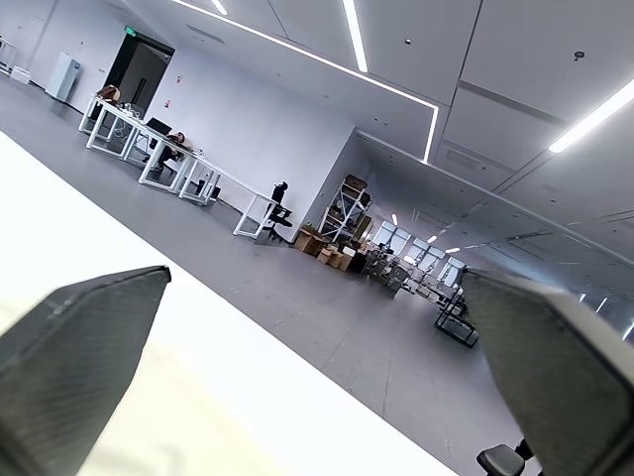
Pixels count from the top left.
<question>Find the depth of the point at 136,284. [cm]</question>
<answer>7.7 centimeters</answer>
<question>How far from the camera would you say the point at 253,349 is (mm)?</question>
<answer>422 millimeters</answer>
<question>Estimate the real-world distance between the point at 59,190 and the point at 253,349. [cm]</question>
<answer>49.5 centimeters</answer>
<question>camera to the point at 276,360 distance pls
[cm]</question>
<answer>42.6 centimeters</answer>
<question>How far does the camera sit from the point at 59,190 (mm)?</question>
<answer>570 millimeters</answer>
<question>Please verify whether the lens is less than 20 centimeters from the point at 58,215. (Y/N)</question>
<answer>N</answer>
